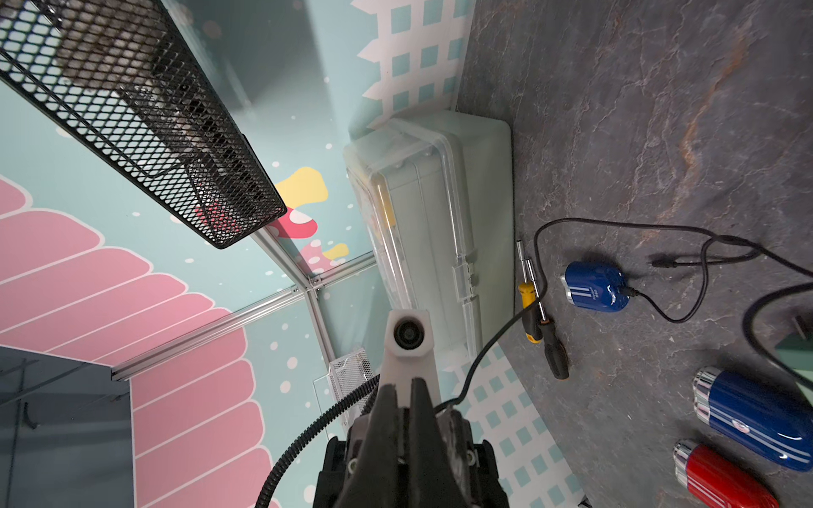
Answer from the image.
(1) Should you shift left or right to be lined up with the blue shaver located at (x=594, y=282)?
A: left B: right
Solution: B
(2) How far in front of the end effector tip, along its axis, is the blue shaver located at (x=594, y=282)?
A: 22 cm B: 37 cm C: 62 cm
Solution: A
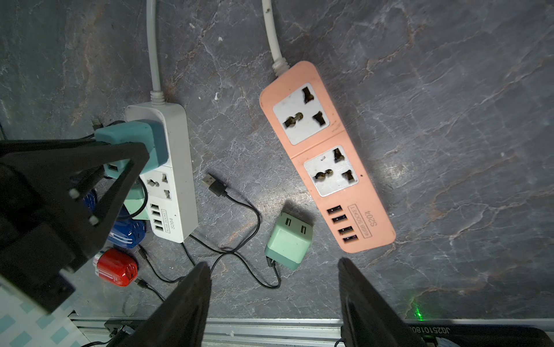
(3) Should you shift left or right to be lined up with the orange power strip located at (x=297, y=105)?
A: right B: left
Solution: A
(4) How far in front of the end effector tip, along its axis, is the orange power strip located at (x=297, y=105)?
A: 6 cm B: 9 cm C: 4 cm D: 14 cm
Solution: B
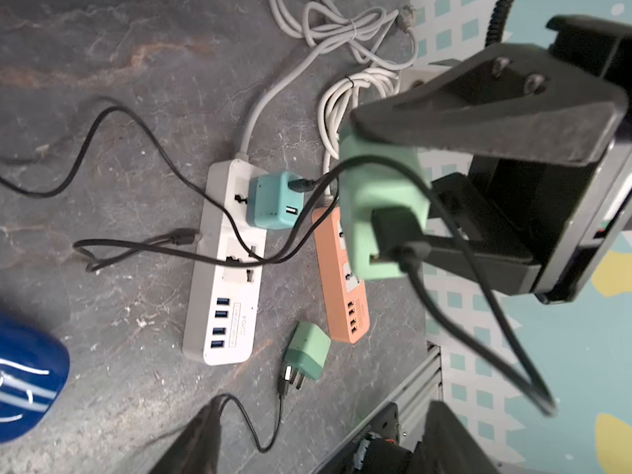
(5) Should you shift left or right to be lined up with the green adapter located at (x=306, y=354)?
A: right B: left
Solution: B
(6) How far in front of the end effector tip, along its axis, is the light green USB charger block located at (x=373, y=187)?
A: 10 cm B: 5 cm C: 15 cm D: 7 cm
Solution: B
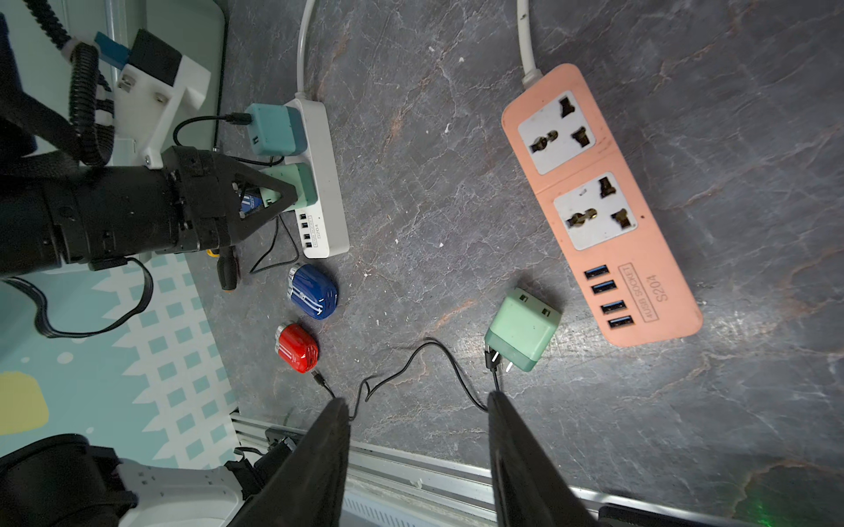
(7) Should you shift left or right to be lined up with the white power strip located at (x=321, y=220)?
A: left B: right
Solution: A
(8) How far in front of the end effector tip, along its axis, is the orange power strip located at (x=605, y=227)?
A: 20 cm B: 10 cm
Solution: B
